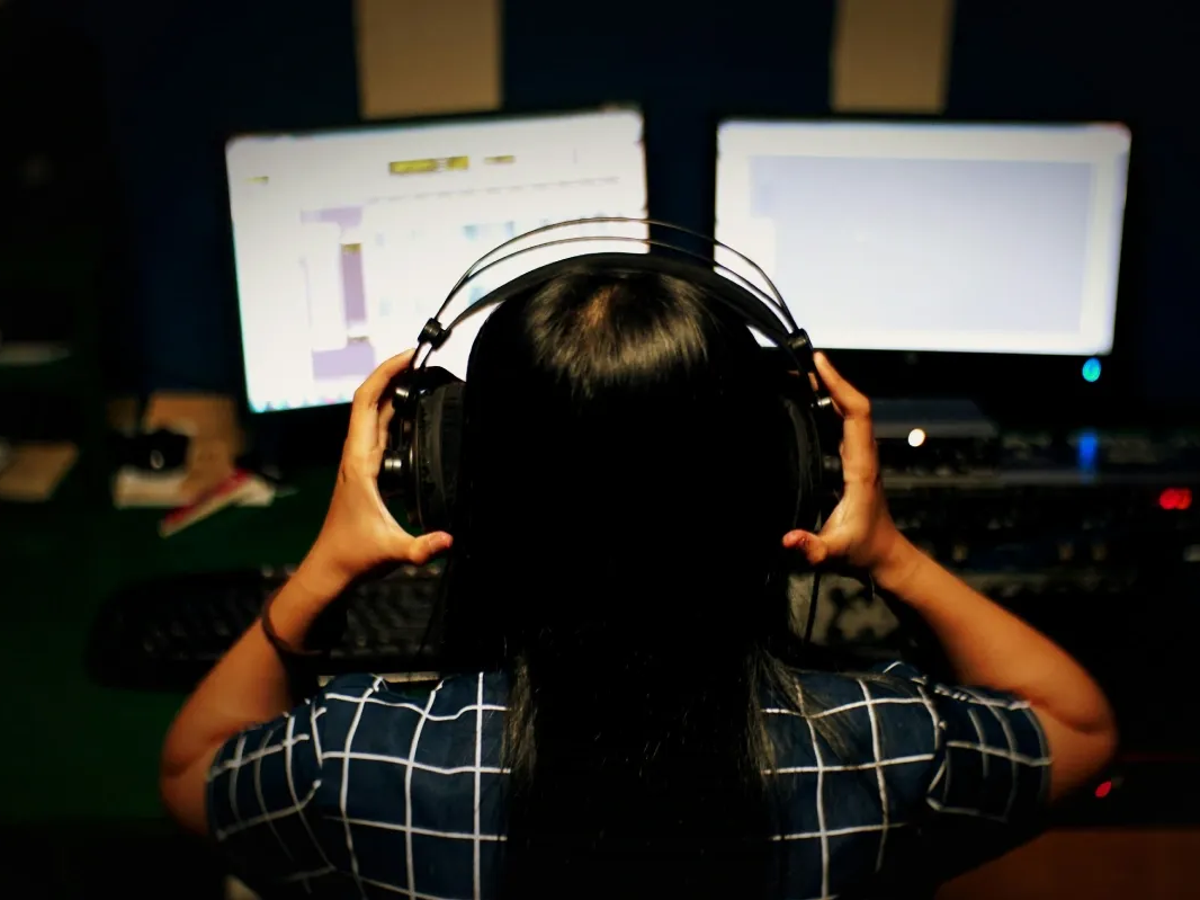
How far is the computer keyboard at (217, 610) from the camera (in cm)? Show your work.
Edges: (88, 634), (439, 616)
Actual span ≈ 33.9 cm
Apparent span = √((439 − 88)² + (634 − 616)²) = 351 px
Focal length ≈ 1290 px
Depth = focal length × actual span / apparent span = 1290 × 33.9 / 351 = 124.6 cm
